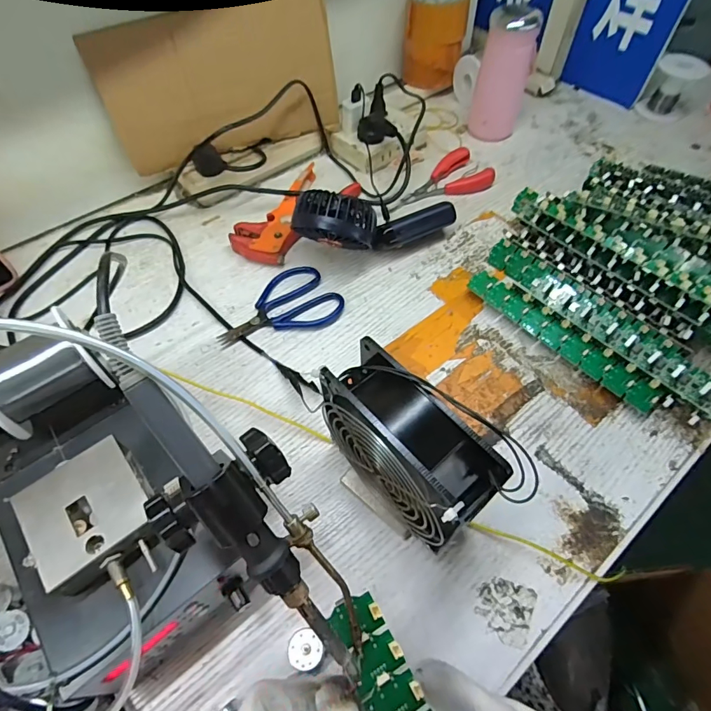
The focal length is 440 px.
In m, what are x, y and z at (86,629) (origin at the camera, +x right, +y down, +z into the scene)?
(-0.150, 0.152, 0.240)

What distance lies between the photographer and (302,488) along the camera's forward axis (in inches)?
13.75

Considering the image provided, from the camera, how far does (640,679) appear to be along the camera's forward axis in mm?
727

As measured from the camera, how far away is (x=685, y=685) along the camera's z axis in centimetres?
69.0

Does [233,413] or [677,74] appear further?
[677,74]

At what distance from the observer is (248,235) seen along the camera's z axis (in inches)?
19.20

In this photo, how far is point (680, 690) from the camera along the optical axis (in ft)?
2.280

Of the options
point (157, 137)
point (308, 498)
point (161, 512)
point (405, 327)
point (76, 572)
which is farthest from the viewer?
point (157, 137)

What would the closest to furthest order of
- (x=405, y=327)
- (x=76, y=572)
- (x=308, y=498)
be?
1. (x=76, y=572)
2. (x=308, y=498)
3. (x=405, y=327)

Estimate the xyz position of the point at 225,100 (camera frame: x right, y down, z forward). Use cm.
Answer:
(-15.2, -29.7, 51.4)

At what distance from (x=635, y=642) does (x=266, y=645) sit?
0.758m

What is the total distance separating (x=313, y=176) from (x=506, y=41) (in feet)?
0.903

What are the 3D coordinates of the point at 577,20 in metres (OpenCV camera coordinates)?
(0.307, -0.465, 0.617)

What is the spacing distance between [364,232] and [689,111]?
0.531 metres

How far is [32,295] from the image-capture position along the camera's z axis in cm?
46.0

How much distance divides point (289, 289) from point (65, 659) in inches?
13.48

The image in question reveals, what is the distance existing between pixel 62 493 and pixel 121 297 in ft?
0.858

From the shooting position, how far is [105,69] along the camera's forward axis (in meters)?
0.446

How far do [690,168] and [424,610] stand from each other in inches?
24.04

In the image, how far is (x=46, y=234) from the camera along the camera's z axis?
0.515 metres

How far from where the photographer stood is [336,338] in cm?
43.2

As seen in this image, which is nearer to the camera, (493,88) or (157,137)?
(157,137)

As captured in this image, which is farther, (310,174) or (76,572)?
(310,174)
